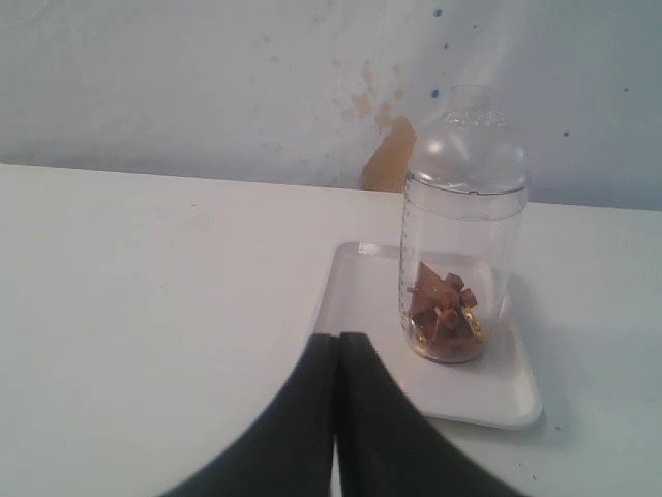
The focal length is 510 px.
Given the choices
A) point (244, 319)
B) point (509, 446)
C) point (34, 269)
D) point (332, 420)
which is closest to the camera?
point (332, 420)

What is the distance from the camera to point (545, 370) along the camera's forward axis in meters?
0.410

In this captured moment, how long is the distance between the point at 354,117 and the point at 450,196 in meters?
0.422

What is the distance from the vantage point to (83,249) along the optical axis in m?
0.563

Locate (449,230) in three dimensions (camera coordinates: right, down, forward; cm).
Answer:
(8.4, 0.3, 35.6)

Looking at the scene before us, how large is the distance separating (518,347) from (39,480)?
352 mm

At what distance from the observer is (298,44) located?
70.3 centimetres

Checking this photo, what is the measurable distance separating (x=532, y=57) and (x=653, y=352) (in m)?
0.410

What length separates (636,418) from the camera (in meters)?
0.365

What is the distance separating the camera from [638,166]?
28.51 inches

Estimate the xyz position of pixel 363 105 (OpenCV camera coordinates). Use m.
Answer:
(0.049, -0.173, 0.731)

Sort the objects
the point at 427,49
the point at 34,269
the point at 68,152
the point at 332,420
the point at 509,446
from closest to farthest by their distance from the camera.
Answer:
the point at 332,420
the point at 509,446
the point at 34,269
the point at 427,49
the point at 68,152

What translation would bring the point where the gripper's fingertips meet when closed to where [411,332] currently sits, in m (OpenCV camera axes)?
(0.065, 0.056, 0.297)

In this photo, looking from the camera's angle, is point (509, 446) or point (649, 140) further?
point (649, 140)

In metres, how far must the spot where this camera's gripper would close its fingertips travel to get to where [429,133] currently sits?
0.271

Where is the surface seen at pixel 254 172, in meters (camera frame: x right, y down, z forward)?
(-0.116, -0.084, 0.796)

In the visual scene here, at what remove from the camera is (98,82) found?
29.78 inches

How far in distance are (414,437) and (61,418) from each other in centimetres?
35.6

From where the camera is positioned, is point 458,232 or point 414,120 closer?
point 458,232

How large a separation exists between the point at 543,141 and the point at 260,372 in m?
0.536

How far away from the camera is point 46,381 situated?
1.263 feet

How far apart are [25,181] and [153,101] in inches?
8.30

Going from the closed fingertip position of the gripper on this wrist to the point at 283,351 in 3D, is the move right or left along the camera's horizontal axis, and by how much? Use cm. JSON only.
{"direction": "left", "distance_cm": 3.9}

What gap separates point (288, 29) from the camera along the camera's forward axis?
0.697m

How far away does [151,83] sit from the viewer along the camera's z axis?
74.9cm

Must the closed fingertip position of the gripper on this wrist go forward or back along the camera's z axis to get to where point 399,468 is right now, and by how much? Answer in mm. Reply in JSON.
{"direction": "back", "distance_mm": 54}

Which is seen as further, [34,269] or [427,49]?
[427,49]
